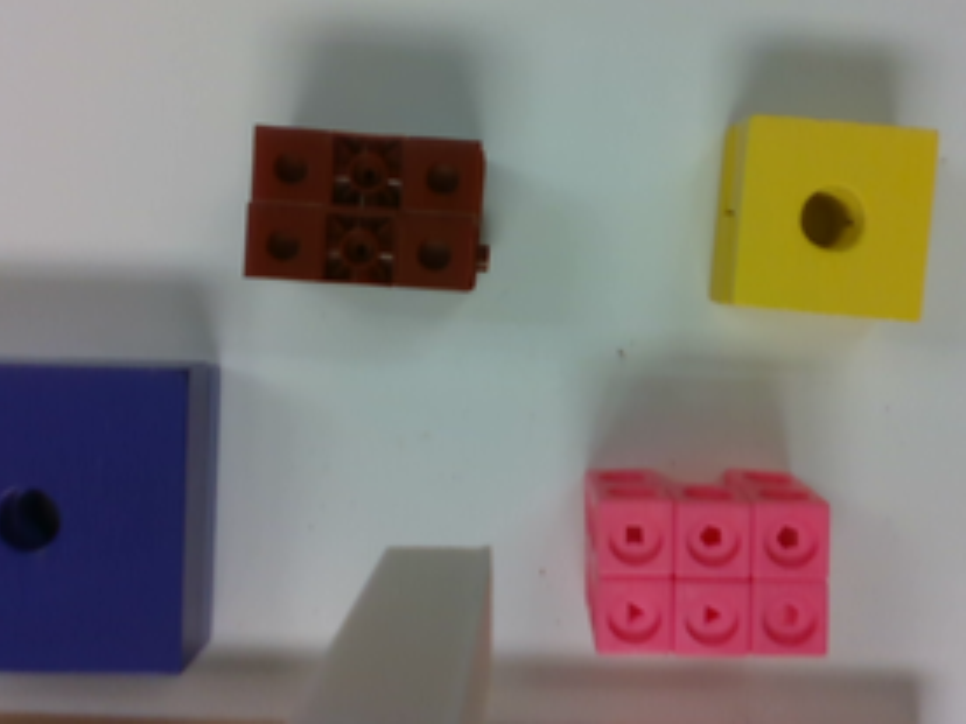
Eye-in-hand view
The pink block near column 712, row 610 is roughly 1.9 cm across.
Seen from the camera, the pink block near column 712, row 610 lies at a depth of 27.5 cm.
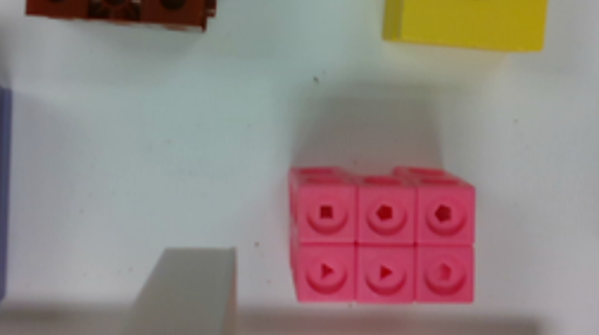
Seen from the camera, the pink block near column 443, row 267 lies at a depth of 24.8 cm.
